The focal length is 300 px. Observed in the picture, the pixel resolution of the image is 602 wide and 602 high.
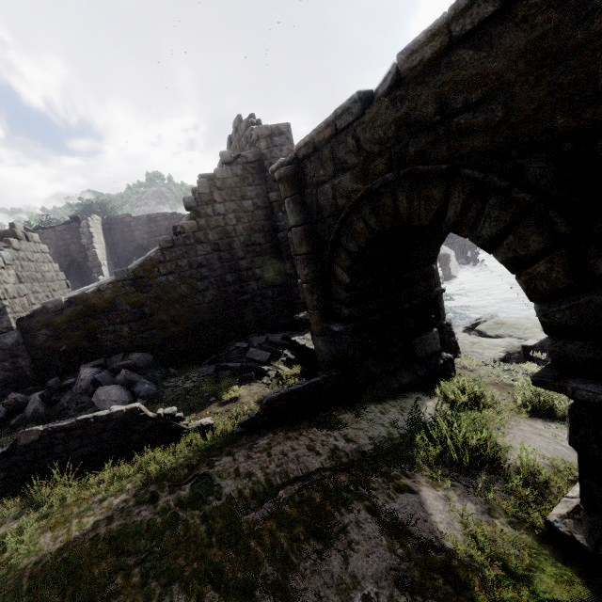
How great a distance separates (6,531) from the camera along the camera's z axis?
3.90 metres

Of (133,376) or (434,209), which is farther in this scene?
(133,376)

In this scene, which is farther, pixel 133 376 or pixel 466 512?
pixel 133 376

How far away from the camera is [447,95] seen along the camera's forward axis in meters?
3.28

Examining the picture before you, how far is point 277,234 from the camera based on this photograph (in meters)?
11.3

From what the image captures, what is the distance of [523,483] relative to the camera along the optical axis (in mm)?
4066

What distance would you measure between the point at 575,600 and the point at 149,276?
11094mm

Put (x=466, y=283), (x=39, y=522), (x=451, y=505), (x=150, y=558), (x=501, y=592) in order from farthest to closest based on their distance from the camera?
(x=466, y=283)
(x=39, y=522)
(x=451, y=505)
(x=150, y=558)
(x=501, y=592)

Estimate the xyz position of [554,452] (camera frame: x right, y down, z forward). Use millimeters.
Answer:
(3991, 2391, 4738)

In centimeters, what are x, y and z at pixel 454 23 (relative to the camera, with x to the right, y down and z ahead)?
(152, -275, 298)

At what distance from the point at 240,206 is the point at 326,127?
20.7 feet

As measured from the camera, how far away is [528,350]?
33.1 ft

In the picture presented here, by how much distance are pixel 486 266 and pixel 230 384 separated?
93.8 ft

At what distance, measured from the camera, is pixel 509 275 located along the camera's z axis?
25.9 metres

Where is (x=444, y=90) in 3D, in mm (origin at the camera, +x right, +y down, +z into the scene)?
(1567, -2297, 3289)

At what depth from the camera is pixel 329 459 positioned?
479cm

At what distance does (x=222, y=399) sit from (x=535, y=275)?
6.81 meters

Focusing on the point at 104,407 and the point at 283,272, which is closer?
the point at 104,407

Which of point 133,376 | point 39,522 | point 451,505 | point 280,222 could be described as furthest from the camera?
point 280,222

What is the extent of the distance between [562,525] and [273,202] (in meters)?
10.5

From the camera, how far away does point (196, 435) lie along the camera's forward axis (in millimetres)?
5578

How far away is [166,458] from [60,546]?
1.61 metres

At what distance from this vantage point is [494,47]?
2.80 meters
